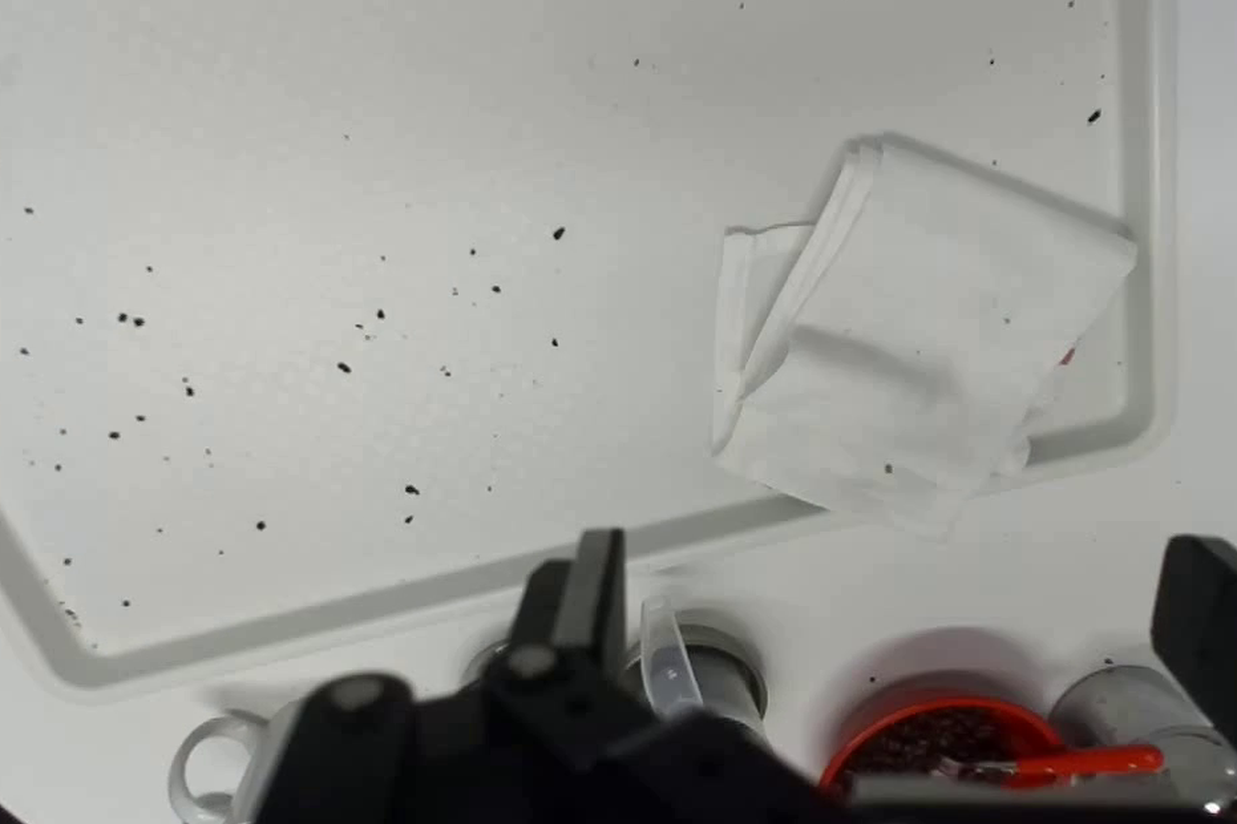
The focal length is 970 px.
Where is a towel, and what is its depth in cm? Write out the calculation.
Location: (937, 319)
Opposite edges: (829, 509), (966, 162)
Apparent size = sqrt((966 - 829)^2 + (509 - 162)^2) = 373 px
Real size ≈ 19.3 cm
Depth = focal length * real size / apparent size = 970 * 19.3 / 373 = 50.2 cm
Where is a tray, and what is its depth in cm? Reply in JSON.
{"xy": [452, 597], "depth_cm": 55.8}
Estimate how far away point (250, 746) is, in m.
0.578
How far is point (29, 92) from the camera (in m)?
0.429
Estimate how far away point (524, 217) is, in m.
0.475
